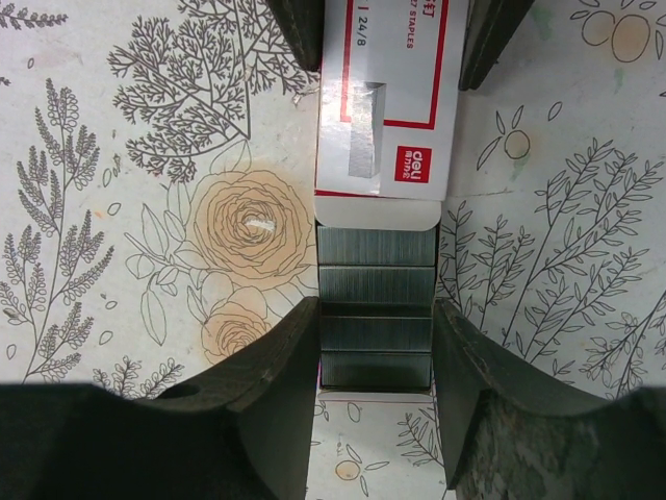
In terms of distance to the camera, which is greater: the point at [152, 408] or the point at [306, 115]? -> I think the point at [306, 115].
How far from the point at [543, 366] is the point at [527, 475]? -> Approximately 0.109 m.
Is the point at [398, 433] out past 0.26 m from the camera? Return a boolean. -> False
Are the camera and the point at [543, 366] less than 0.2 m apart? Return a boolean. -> True
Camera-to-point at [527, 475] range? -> Depth: 0.053 m.
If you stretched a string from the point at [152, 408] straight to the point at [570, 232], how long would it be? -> Best guess: 0.133 m.
